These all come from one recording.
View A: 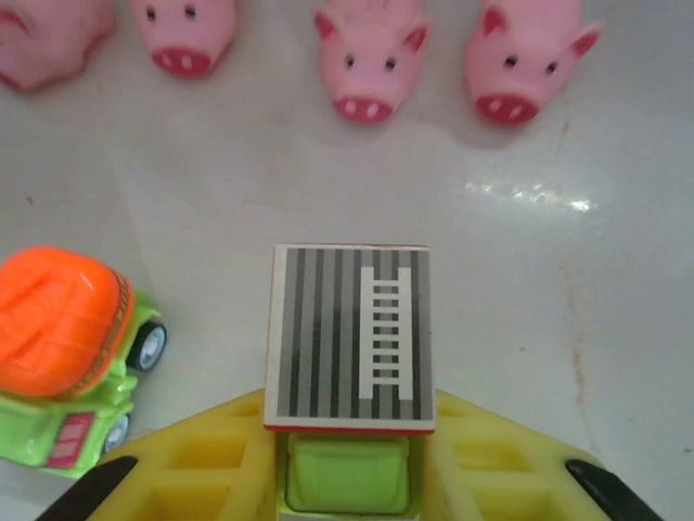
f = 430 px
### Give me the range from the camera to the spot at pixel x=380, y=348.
2.7 inches.

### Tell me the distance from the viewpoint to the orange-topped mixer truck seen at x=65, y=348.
3.2 inches.

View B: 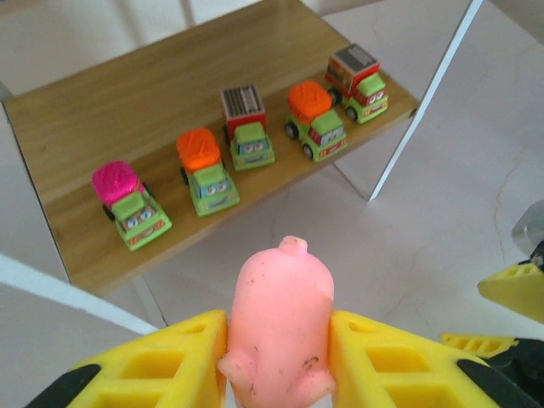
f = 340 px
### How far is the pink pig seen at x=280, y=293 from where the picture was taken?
3.4 inches.

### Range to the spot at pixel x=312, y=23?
12.7 inches.

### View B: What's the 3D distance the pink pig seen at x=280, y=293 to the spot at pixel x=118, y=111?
9.6 inches.

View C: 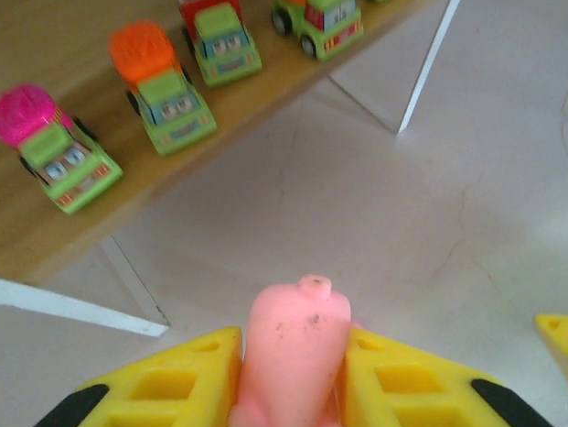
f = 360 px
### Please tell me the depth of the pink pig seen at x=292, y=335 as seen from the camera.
2.9 inches.

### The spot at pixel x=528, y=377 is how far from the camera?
10.4 inches.

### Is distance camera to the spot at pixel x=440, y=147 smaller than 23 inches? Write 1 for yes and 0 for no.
1

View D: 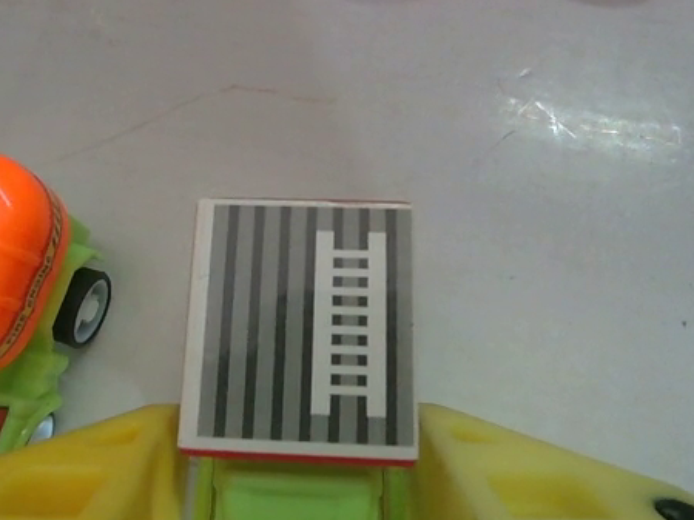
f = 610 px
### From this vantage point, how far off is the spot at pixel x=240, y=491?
3.1 inches.

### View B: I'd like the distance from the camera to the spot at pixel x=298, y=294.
3.4 inches.

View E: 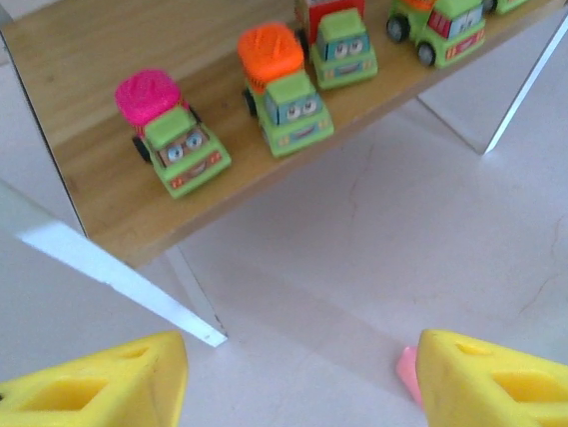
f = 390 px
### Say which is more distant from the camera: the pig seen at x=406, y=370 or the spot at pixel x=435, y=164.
The spot at pixel x=435, y=164.

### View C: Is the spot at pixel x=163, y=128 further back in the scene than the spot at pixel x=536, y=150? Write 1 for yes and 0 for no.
0

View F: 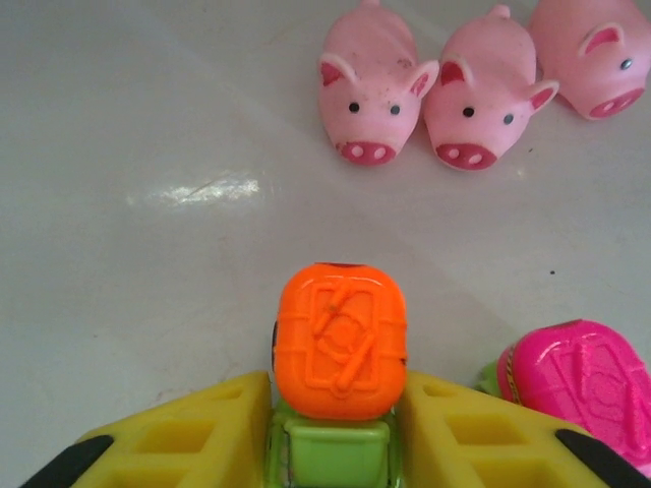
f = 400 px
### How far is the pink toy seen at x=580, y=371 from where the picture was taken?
2.9 inches.

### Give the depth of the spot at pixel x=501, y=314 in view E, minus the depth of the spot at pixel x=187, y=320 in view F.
7.1 inches.

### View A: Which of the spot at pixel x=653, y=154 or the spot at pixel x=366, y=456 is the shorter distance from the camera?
The spot at pixel x=366, y=456.

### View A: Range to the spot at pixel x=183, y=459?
2.7 inches.

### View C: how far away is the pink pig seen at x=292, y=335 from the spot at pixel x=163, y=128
4.5 inches.

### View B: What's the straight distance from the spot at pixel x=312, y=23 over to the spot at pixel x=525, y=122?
14.3 inches.

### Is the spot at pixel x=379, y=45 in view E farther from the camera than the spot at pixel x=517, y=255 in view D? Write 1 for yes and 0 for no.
1

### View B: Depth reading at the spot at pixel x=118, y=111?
10.7 inches.

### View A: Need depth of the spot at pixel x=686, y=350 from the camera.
4.5 inches.

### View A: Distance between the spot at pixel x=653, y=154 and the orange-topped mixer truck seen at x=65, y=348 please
6.6 inches.

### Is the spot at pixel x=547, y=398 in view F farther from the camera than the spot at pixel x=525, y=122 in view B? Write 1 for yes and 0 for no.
0

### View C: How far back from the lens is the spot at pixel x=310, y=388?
2.8 inches.

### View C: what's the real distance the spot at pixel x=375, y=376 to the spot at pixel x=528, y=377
10.8 inches.

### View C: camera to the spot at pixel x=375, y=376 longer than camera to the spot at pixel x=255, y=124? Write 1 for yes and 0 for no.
0

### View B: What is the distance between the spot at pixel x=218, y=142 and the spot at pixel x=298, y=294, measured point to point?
7.4 inches.

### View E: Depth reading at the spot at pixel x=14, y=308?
13.1 inches.

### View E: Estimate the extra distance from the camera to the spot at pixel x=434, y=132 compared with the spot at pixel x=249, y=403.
3.3 inches.

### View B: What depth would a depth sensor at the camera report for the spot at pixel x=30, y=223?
15.7 inches.

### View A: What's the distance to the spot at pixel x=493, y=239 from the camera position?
4.9 inches.

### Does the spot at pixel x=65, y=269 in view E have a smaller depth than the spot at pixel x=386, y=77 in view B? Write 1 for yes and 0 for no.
0

